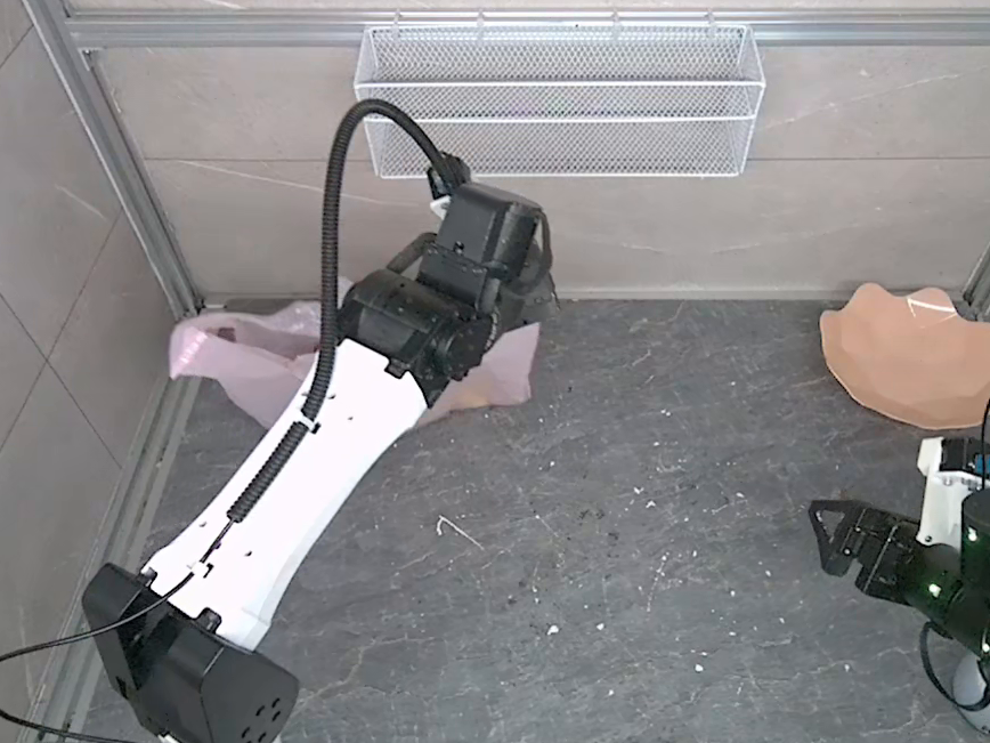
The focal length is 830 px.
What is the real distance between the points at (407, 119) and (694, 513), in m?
0.61
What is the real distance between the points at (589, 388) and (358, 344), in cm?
63.9
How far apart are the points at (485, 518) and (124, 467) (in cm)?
50.0
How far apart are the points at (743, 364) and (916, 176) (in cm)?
33.5
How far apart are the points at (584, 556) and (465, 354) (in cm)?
49.0
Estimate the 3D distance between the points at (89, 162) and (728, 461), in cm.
88.2
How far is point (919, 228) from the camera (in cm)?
117.0
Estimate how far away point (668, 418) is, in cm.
109.5
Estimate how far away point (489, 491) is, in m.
1.02
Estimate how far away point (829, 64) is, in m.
0.98
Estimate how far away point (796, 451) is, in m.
1.06
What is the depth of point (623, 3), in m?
0.93
